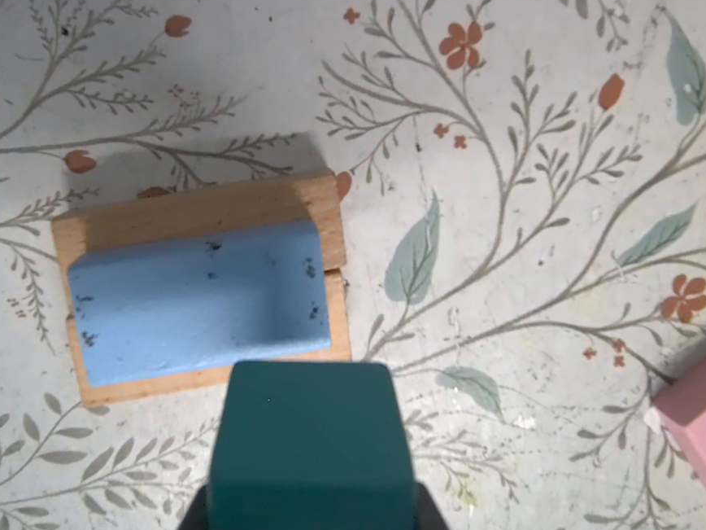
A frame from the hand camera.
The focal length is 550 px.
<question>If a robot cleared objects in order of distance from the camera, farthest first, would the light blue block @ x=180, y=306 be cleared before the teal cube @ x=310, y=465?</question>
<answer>yes</answer>
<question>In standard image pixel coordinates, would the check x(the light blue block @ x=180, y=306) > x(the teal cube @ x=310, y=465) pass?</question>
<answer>no</answer>
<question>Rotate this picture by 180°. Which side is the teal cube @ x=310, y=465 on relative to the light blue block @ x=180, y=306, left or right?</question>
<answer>left</answer>
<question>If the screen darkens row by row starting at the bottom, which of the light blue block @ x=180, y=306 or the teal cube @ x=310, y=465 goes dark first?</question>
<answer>the teal cube</answer>
